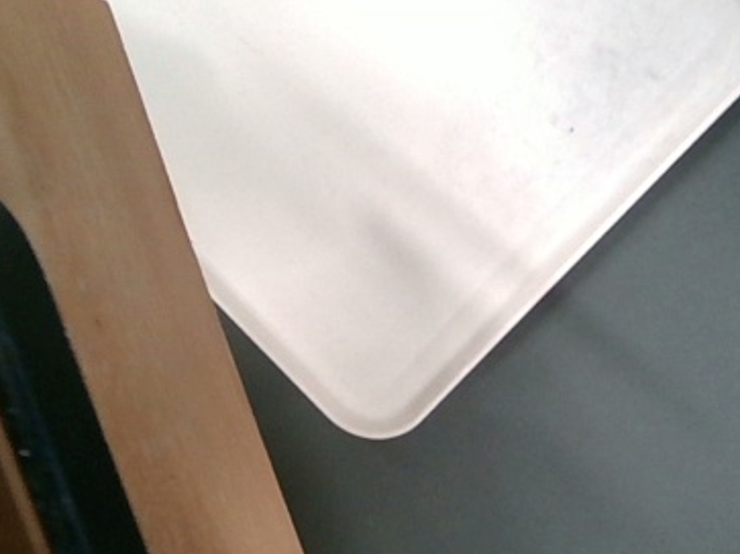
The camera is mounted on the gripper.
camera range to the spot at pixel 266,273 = 15.8 inches
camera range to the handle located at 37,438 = 4.3 inches
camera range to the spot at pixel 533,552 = 14.6 inches
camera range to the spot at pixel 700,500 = 13.4 inches
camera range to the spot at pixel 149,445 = 6.9 inches
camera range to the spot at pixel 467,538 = 15.1 inches
